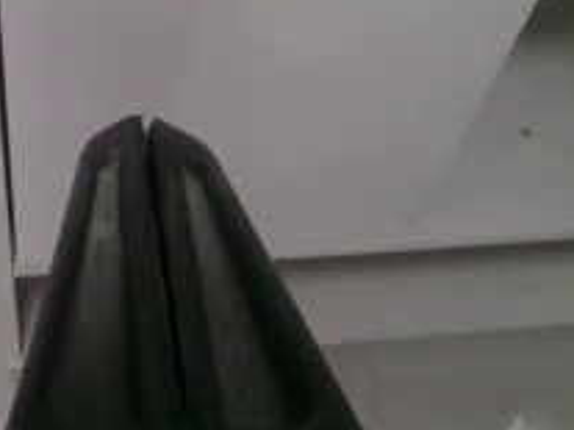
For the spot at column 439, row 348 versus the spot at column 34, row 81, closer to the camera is the spot at column 34, row 81.
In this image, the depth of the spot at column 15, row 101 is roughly 43.1 centimeters.
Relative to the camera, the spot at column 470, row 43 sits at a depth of 48.7 centimeters.
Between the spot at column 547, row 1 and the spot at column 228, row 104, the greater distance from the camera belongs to the spot at column 547, row 1.
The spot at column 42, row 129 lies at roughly 45.2 centimeters from the camera.
